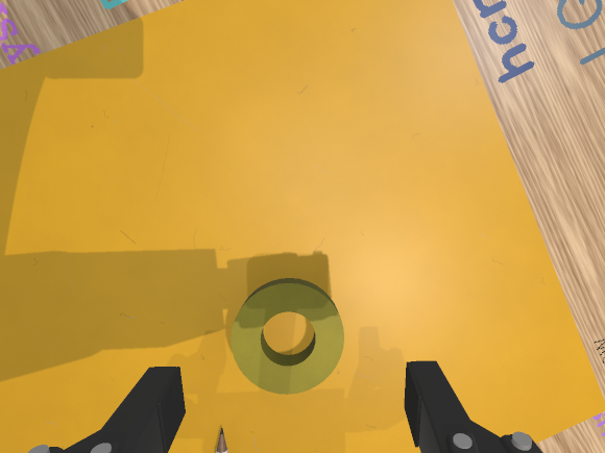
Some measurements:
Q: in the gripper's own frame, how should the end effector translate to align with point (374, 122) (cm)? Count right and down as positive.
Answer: [4.4, -8.4]
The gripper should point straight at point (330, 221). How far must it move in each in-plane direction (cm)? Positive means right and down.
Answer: [1.5, -2.5]
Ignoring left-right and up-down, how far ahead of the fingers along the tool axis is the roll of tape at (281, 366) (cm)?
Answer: 8.8
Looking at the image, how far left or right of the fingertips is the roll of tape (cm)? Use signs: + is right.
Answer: -1.5
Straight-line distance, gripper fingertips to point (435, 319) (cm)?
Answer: 14.8
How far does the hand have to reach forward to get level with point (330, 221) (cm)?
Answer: 12.8
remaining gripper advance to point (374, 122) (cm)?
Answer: 14.4
